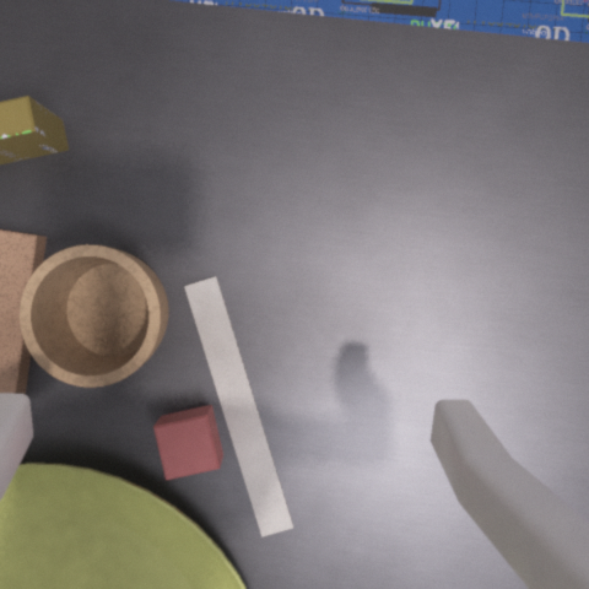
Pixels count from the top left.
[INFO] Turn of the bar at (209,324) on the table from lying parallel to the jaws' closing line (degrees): 72°
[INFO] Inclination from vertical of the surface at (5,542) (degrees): 90°
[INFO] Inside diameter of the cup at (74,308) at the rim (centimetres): 4.0 cm
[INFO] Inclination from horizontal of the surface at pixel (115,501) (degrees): 23°
